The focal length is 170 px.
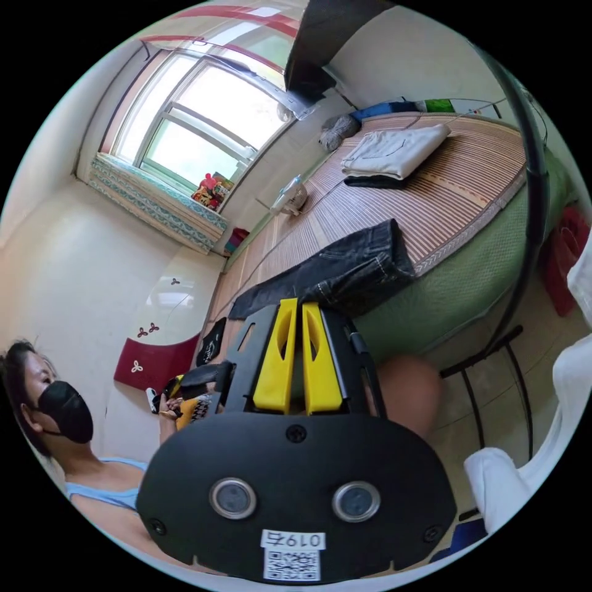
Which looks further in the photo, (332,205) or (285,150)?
(285,150)

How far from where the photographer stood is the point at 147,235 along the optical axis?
161.5cm

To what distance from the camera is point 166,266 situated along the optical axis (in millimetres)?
1635

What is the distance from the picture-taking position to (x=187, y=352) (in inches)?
51.83

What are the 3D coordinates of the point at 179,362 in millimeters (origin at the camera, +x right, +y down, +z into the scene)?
(-1011, 537, 1219)

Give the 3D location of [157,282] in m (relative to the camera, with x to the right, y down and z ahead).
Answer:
(-1.454, -0.174, 1.447)

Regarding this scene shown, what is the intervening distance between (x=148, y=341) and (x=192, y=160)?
86.80 inches

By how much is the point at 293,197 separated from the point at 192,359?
1534 millimetres

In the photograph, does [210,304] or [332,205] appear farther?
[210,304]

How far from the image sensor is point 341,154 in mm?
1061

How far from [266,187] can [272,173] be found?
18.4 cm

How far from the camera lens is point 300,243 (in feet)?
2.75

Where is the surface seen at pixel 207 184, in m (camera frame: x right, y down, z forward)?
(-1.140, -1.457, 1.738)

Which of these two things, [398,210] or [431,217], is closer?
[431,217]

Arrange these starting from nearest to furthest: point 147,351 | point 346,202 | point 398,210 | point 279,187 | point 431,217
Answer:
point 431,217 < point 398,210 < point 346,202 < point 147,351 < point 279,187

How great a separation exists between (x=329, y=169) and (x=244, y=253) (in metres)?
1.16

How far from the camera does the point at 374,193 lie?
0.55m

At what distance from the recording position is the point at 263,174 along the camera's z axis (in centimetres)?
163.2

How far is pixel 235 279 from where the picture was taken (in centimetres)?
148.8

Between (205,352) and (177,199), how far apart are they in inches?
71.07

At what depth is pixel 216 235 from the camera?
196.4 cm

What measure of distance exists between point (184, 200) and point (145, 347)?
1.71 metres

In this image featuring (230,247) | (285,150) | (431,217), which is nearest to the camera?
(431,217)
